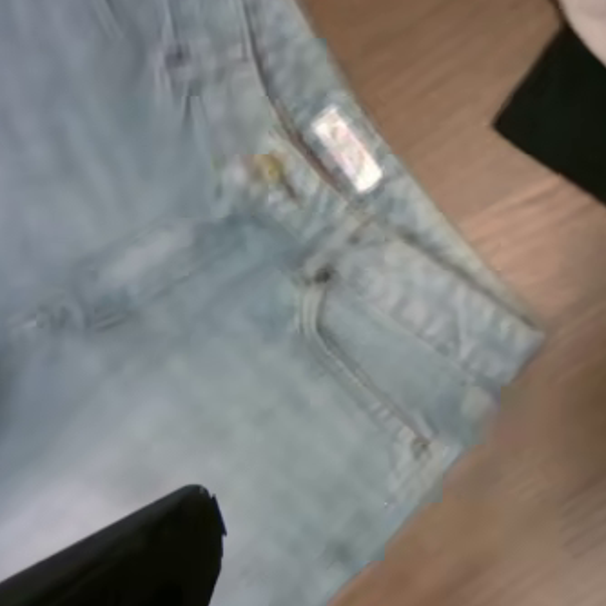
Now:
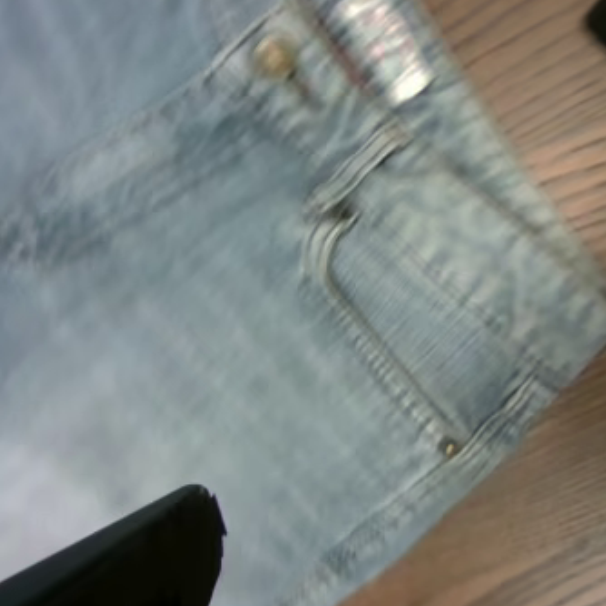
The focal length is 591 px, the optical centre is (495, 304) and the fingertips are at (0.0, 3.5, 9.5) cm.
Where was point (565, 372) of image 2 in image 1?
[500, 380]
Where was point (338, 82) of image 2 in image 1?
[315, 180]
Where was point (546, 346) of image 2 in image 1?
[484, 361]
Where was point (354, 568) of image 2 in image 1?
[351, 556]
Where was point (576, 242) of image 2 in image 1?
[500, 282]
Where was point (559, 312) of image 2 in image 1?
[491, 335]
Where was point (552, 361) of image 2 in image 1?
[489, 372]
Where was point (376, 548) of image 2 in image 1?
[367, 538]
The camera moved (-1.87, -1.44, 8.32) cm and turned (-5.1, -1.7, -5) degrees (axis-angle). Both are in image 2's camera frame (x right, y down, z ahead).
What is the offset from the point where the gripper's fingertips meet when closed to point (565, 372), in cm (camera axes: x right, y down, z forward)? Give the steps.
In image 1: (500, 380)
Lens distortion: small
Without the rotation = (500, 380) rotated by (5.1, 1.7, 5) degrees = (513, 328)
Shift in x = 513 - 565 = -52 px
Pixels from centre = 513 - 495 = 18 px
Depth = (focal length × move right - pixels from centre × move ahead) / shift = (591 × (-1.87) - 18 × 8.32) / (-52) = (-1105.17 - 149.76) / (-52) = -1254.93 / (-52) = 24.1 cm
Right of the camera = (x - centre x) × depth / focal length = (565 - 495) × 24.1 / 591 = 2.9 cm
Down from the camera = (y - centre y) × depth / focal length = (372 - 304) × 24.1 / 591 = 2.8 cm
From the fingertips = (right, down, depth) - fingertips = (2.9, 2.8, 24.1) - (0.0, 3.5, 9.5) = (2.9, -0.7, 14.6) cm
If I closed now, would that point be between the fingertips? no
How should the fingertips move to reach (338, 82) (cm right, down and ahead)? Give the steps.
In image 1: (315, 180)
Lens distortion: small, but the point shifts too little to triangulate reliably
Depth by eye ≈ 26.1 cm
Right of the camera = (x - centre x) × depth / focal length = (338 - 495) × 26.1 / 591 = -6.9 cm
Down from the camera = (y - centre y) × depth / focal length = (82 - 304) × 26.1 / 591 = -9.8 cm
From the fingertips = (right, down, depth) - fingertips = (-6.9, -9.8, 26.1) - (0.0, 3.5, 9.5) = (-6.9, -13.3, 16.6) cm
If I closed now, would that point be between the fingertips? no
